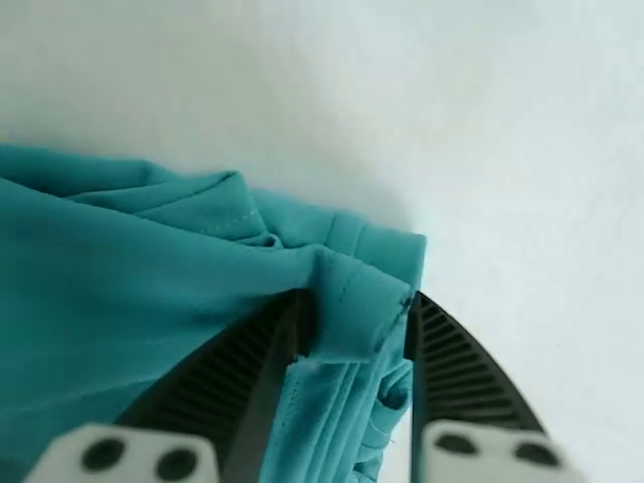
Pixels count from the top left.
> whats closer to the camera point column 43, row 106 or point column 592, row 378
point column 43, row 106
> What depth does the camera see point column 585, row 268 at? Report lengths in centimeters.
14.0
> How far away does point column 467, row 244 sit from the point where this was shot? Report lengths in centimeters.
13.7
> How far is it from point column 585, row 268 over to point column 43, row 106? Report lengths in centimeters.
16.2
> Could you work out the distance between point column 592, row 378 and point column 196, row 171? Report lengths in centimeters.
14.8
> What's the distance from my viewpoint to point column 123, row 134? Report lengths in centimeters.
12.6
